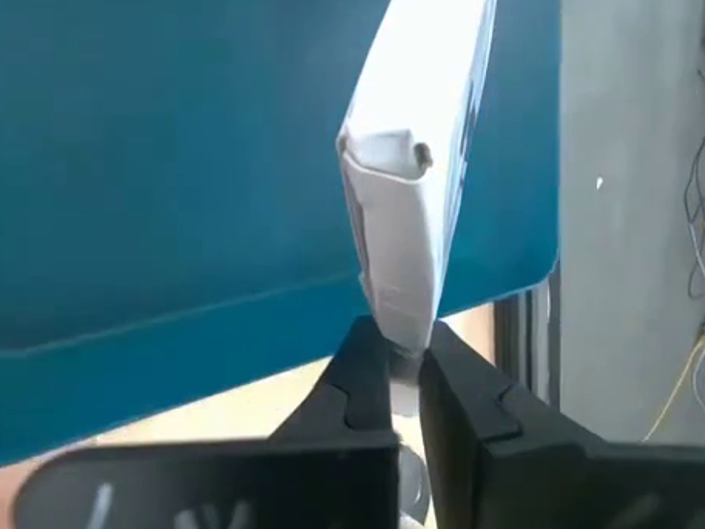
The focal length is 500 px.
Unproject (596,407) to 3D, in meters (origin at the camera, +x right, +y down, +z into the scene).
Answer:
(0.995, 0.586, 2.037)

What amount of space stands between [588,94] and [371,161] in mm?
1936

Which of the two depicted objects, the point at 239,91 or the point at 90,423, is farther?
the point at 239,91

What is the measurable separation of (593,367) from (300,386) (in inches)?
79.48

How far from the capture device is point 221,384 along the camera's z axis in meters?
0.155

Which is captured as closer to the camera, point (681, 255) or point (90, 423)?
point (90, 423)

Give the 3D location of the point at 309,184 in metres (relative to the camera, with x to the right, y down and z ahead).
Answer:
(-0.020, -0.038, 0.234)

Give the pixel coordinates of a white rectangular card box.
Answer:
[420,159]

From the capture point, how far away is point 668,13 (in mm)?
1952

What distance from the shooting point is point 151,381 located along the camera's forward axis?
0.526 feet

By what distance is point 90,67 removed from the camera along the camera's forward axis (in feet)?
0.588

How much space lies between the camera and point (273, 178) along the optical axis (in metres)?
0.224

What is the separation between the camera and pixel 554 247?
0.787 feet

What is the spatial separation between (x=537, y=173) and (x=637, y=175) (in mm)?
2041

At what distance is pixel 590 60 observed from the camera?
67.07 inches

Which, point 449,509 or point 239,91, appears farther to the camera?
point 239,91

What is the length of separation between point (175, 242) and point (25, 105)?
70 mm

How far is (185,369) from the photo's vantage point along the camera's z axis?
0.548 ft
